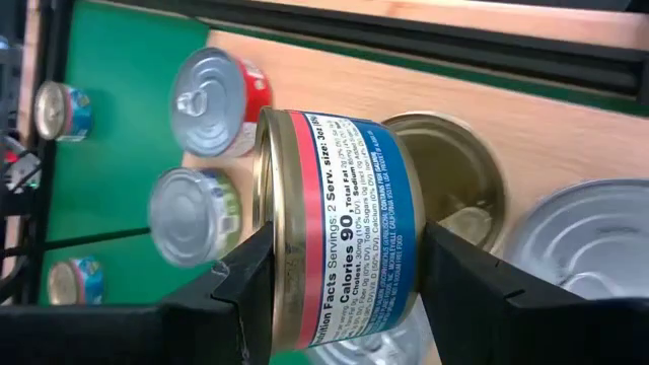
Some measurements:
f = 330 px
Prompt: How wide is the blue-and-red-labelled tin at <337, 194> from the gripper's point of view (cm)? Number only.
Response: 4.2

Prompt: length the blue-and-red-labelled tin at <337, 194> please
(in cm) Number only.
Response: 7.0

